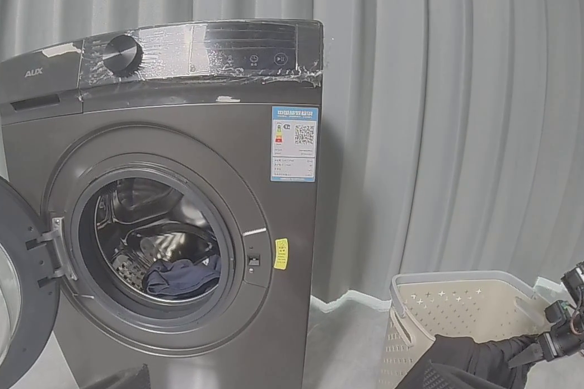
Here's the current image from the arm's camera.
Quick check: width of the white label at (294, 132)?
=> 6.9 centimeters
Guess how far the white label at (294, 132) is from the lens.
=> 41.4 centimeters
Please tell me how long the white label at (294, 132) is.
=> 10.9 centimeters
